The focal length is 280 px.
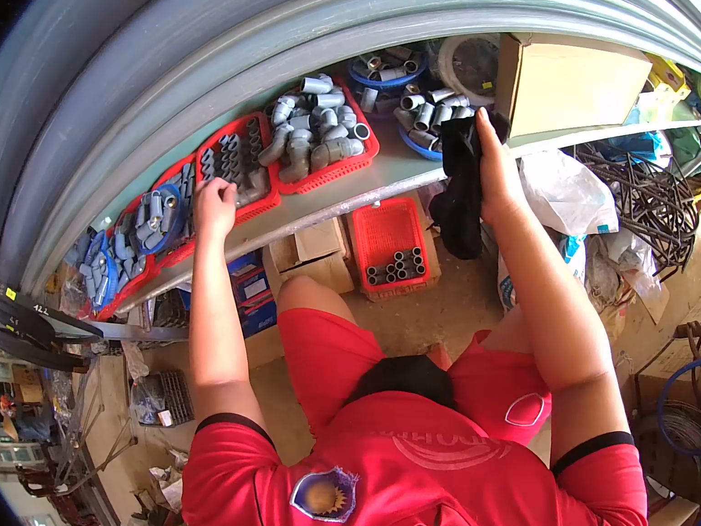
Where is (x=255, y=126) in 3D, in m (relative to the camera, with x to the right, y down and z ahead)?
(-0.226, -0.320, 0.575)

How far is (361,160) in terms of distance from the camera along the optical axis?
51.1 cm

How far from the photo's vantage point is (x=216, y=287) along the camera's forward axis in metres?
0.401

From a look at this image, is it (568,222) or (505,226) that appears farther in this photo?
(568,222)

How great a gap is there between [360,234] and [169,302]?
77.8 centimetres

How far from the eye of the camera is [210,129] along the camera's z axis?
616mm

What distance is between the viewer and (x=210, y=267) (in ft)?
1.322

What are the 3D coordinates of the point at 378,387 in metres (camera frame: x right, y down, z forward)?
(0.049, 0.230, 0.479)

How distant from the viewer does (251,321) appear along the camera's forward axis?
0.928 metres

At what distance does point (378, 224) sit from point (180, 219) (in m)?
0.619

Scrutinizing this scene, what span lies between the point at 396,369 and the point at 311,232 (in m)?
0.540

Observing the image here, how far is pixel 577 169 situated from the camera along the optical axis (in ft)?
1.880

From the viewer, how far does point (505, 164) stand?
27.0cm

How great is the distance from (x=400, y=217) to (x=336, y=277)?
11.57 inches

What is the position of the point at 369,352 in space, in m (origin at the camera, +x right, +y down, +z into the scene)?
(0.036, 0.179, 0.540)

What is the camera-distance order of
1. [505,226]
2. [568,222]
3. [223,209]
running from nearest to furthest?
[505,226], [223,209], [568,222]

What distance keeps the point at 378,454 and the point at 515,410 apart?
0.233m

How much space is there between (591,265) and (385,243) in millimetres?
884

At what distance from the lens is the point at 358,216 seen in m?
0.919

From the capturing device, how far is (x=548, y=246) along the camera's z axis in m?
0.261

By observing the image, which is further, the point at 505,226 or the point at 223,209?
the point at 223,209

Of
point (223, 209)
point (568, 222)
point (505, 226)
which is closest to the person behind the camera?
point (505, 226)
